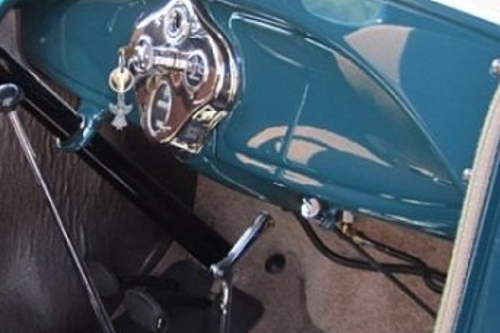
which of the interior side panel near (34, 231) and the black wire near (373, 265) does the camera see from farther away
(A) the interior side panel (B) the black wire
A
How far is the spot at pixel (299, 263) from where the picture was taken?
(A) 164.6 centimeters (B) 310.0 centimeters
A
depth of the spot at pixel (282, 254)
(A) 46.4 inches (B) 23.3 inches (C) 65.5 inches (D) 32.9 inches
C
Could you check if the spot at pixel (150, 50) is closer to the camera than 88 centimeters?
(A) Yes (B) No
B
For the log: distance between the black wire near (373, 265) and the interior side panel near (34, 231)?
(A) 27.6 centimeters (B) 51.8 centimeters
B
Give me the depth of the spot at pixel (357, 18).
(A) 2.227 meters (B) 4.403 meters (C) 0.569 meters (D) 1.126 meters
D
